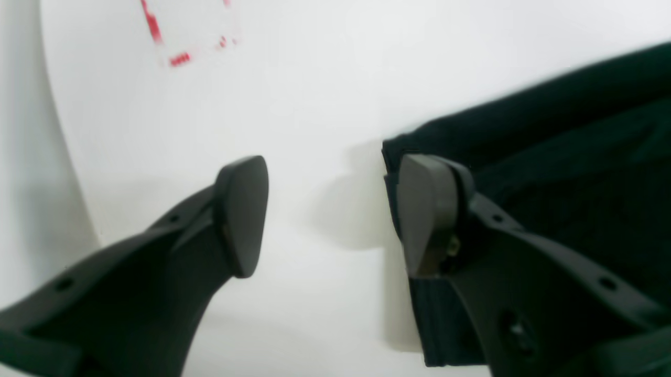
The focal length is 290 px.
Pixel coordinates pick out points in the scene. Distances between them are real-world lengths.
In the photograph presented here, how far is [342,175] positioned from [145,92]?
0.199 m

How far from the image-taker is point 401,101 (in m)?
0.196

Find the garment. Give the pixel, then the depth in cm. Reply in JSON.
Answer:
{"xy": [566, 157], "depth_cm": 17.6}

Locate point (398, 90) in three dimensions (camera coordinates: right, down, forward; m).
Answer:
(0.039, -0.070, 0.196)

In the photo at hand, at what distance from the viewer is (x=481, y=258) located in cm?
7.9

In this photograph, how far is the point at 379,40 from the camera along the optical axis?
0.194 metres

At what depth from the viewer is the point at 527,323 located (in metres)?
0.065

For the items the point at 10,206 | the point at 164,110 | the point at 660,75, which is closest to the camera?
the point at 660,75

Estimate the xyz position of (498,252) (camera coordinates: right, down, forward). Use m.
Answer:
(0.041, 0.016, 0.073)

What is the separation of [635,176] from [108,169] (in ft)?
1.412

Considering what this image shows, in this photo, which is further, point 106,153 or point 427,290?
point 106,153

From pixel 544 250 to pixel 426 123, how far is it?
0.477 ft

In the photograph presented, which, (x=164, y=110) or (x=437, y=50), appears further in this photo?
(x=164, y=110)

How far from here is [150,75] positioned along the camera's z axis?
252 millimetres

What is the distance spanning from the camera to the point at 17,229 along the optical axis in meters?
0.398

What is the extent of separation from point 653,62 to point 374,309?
23.6 centimetres

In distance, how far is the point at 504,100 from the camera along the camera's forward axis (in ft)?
0.585

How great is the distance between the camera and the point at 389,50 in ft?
0.633
